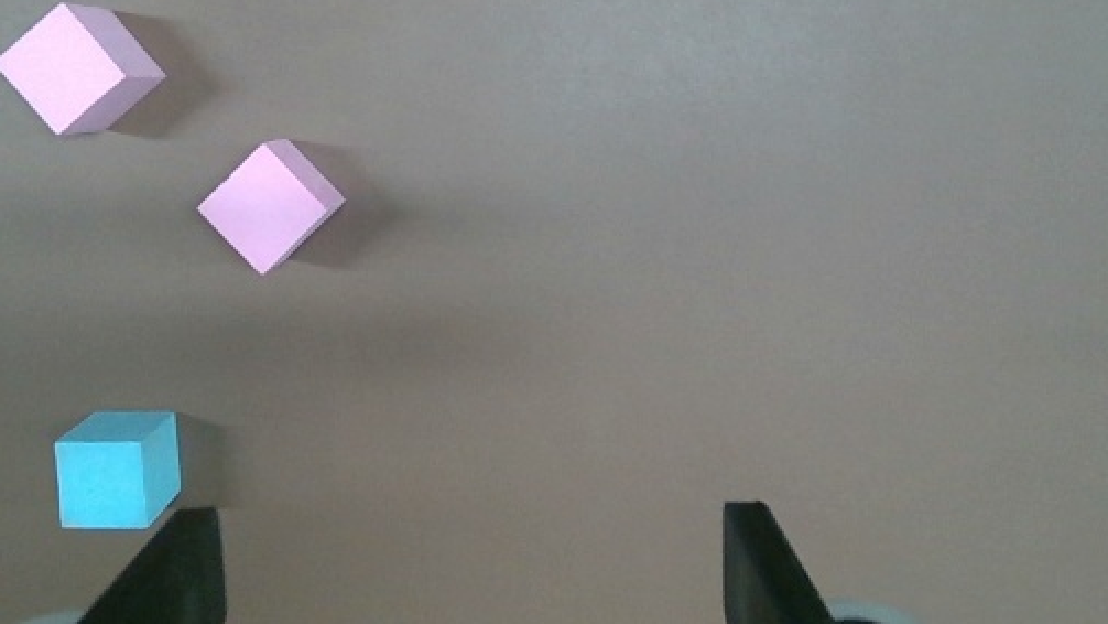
Question: Say how far the light blue block located at <117, 464> is from the pink block located at <78, 67>.
(1) 40cm
(2) 26cm
Answer: 2

Question: How wide do my fingers need to spread to hold the light blue block located at <117, 464>?
(1) 14cm
(2) 8cm
Answer: 2

Question: Jaw opening for the pink block located at <78, 67>?
(1) 8cm
(2) 16cm
(3) 67cm
(4) 33cm
Answer: 1

